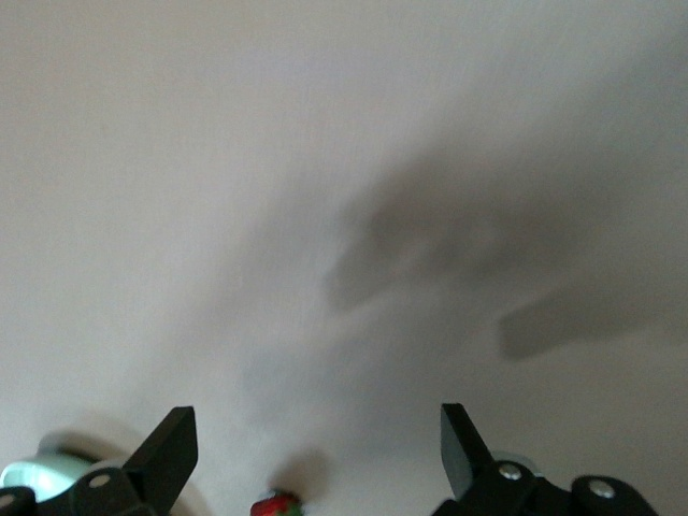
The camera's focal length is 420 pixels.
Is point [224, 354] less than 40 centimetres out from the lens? Yes
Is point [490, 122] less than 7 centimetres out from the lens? No
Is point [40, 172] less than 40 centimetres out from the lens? Yes
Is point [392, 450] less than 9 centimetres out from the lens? No
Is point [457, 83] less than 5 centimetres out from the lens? No
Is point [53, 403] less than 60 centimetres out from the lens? Yes
